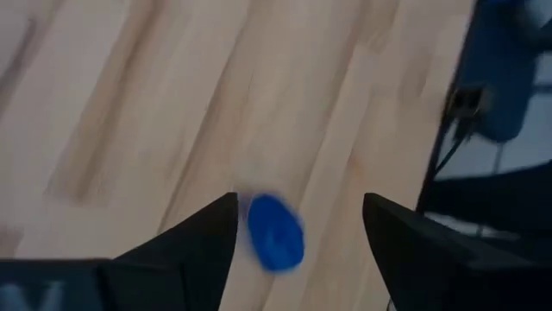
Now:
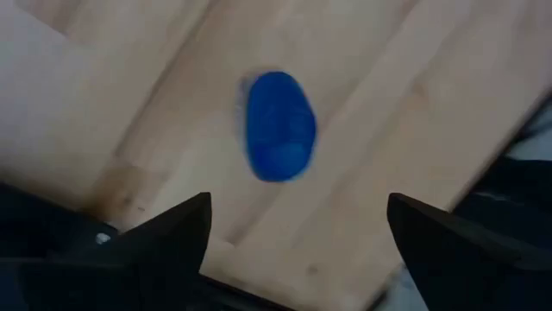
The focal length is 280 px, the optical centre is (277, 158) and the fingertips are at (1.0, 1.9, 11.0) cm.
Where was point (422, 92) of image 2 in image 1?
[356, 163]
